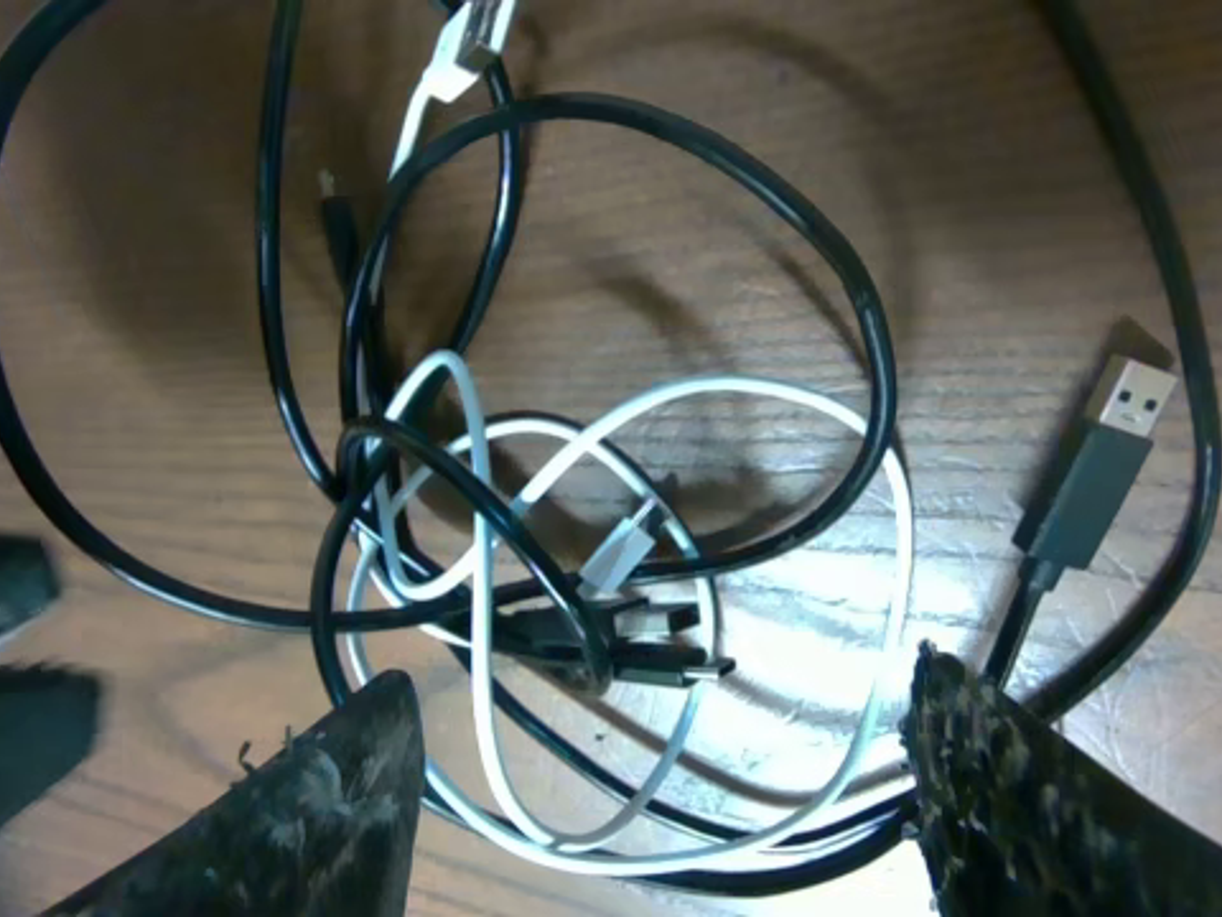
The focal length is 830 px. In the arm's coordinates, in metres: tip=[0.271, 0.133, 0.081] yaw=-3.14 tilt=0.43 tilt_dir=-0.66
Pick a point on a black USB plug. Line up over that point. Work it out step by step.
Black USB plug: at (1106, 441)
Going straight down, the gripper lands at: (784, 557)
Gap right in the picture ~ 0.058 m
Gap up in the picture ~ 0.028 m
Picture right, in the arm's axes = (cos(yaw), sin(yaw)) = (cos(-3.14), sin(-3.14)) = (-1.000, -0.002)
Picture up, in the arm's axes = (-sin(yaw), cos(yaw)) = (0.002, -1.000)
Move = gap right * picture right + gap up * picture up = 0.058 * (-1.000, -0.002) + 0.028 * (0.002, -1.000) = (-0.058, -0.028) m
New position = tip + move = (0.271, 0.133) + (-0.058, -0.028) = (0.213, 0.105) m
Length of the move = sqrt((-0.058)**2 + (-0.028)**2) = 0.064 m
Lined up already (within 0.02 m)? 0.064 >= 0.02, so no
